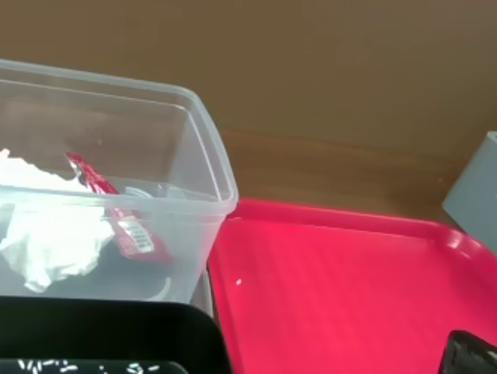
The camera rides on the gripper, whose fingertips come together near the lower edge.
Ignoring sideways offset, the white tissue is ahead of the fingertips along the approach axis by 161 millimeters.
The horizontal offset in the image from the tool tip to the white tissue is 83 millimeters to the left.
